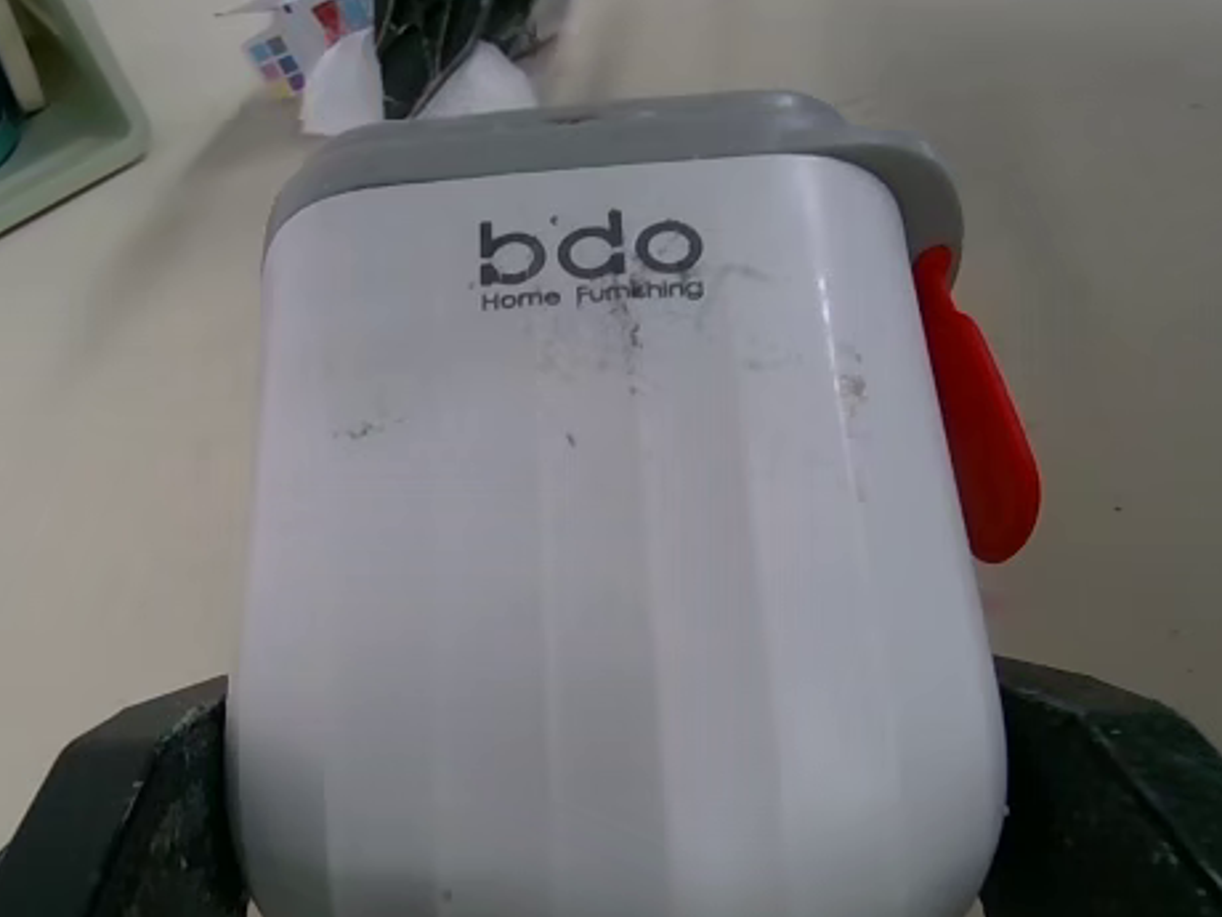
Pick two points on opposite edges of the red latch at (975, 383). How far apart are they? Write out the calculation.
Actual size ≈ 3.0 cm
Edge pixels: (944, 248), (1014, 551)
Size in pixels = √((1014 - 944)² + (551 - 248)²) = 311 px
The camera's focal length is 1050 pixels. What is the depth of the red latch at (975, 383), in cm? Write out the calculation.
Distance from the camera = focal length · actual size / size in pixels = 1050 · 3.0 / 311 = 10.1 cm
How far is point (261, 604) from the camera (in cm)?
8.5
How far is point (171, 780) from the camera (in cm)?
7.4
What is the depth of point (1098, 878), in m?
0.069
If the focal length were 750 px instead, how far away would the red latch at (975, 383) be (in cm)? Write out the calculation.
Distance from the camera = focal length · actual size / size in pixels = 750 · 3.0 / 311 = 7.2 cm
